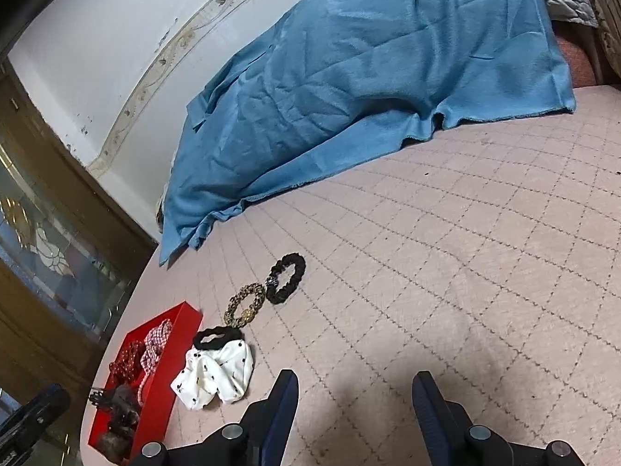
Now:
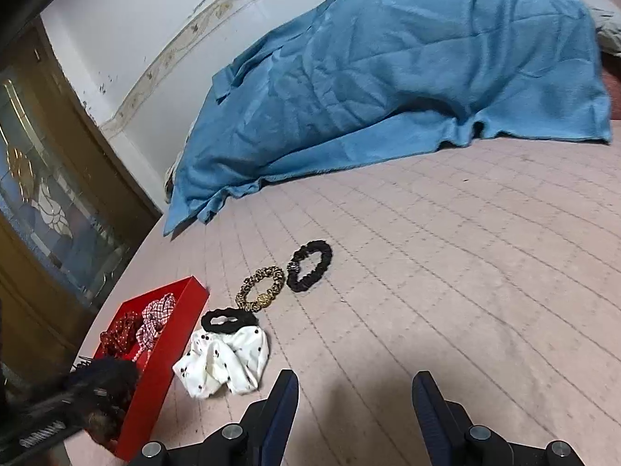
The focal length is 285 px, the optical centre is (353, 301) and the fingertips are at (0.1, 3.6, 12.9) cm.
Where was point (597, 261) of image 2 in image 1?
[560, 233]
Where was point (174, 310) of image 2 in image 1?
[171, 334]
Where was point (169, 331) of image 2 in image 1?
[167, 354]
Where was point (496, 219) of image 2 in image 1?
[455, 208]
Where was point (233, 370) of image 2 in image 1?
[220, 382]
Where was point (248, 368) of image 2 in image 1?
[235, 378]
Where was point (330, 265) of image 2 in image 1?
[303, 275]
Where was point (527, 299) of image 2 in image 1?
[486, 282]
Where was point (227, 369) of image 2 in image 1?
[215, 381]
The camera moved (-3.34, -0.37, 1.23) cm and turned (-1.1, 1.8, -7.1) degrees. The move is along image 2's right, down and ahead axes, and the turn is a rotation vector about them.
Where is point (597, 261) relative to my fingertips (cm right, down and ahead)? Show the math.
Same point in image 1: (560, 233)
Lens distortion: too large to triangulate
Depth by eye ≈ 15.5 cm
Right of the camera ≈ 18.4 cm
Down from the camera ≈ -3.1 cm
From the fingertips = (right, down, depth) - fingertips = (18.4, -3.1, 15.5) - (0.1, 3.6, 12.9) = (18.3, -6.7, 2.6) cm
Would closing now pinch that exact spot? no
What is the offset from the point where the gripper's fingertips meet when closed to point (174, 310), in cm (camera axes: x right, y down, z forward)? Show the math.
Same point in image 1: (171, 334)
Lens distortion: too large to triangulate
Depth by eye ≈ 27.9 cm
Right of the camera ≈ -20.5 cm
Down from the camera ≈ 1.0 cm
From the fingertips = (right, down, depth) - fingertips = (-20.5, 1.0, 27.9) - (0.1, 3.6, 12.9) = (-20.6, -2.6, 15.0) cm
Would closing now pinch that exact spot? no
